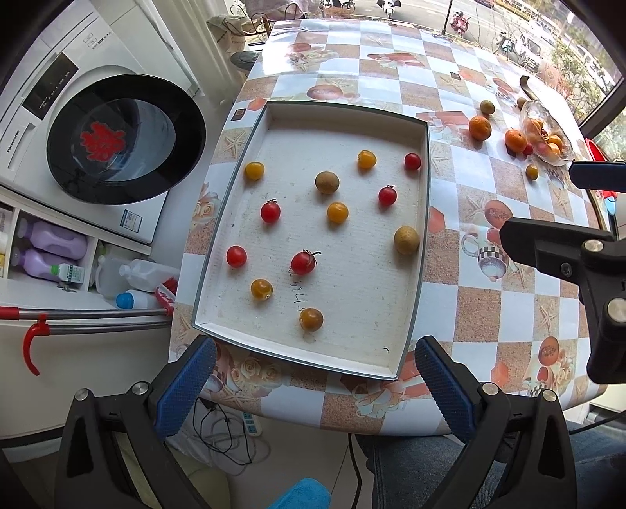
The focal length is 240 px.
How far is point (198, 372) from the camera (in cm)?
8.5
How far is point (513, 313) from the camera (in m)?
0.216
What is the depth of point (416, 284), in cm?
21.1
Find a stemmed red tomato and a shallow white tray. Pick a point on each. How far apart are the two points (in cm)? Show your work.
Stemmed red tomato: pixel (303, 262), depth ~ 22.8 cm
Shallow white tray: pixel (425, 204), depth ~ 21.9 cm
Offset in the image plane ~ 13.5 cm
Depth offset = 22.8 - 21.9 = 0.9 cm
Straight-line distance = sqrt(offset in the image plane**2 + depth offset**2) = sqrt(13.5**2 + 0.9**2) = 13.5 cm
